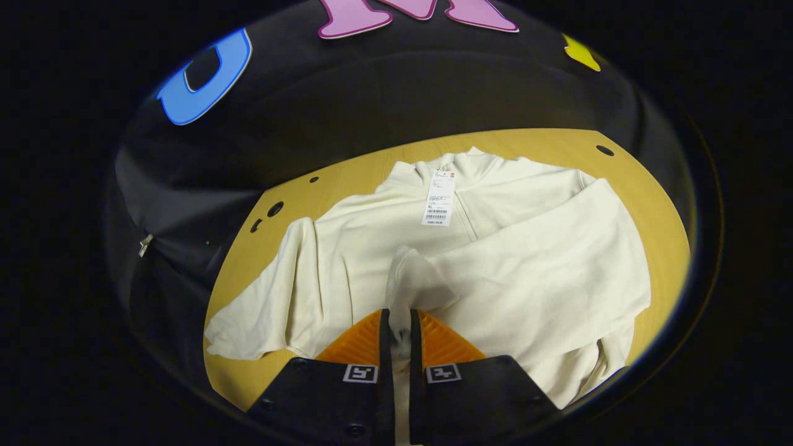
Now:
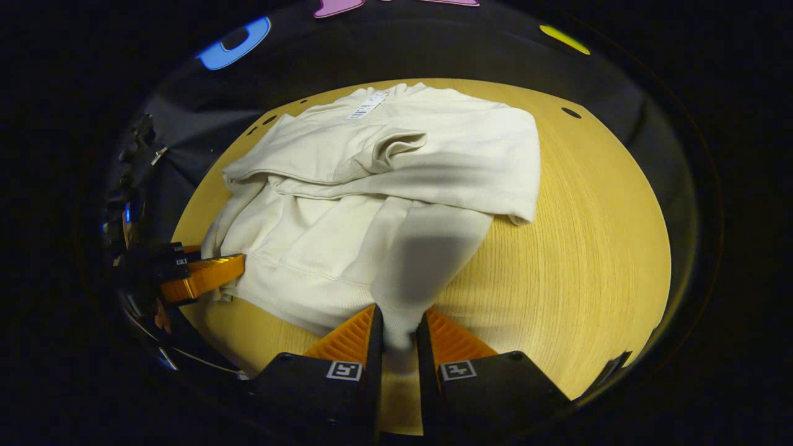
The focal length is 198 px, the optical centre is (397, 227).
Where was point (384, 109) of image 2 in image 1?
[470, 204]
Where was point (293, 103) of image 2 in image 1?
[299, 181]
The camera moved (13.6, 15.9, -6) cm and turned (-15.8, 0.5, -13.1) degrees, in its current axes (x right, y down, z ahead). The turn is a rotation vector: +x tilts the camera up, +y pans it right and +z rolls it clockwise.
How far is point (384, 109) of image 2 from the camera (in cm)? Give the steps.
Match in image 1: (470, 204)
Lens distortion: too large to triangulate
Depth: about 29.7 cm
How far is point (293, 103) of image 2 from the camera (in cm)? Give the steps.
Match in image 1: (299, 181)
Lens distortion: too large to triangulate
Depth: about 47.2 cm
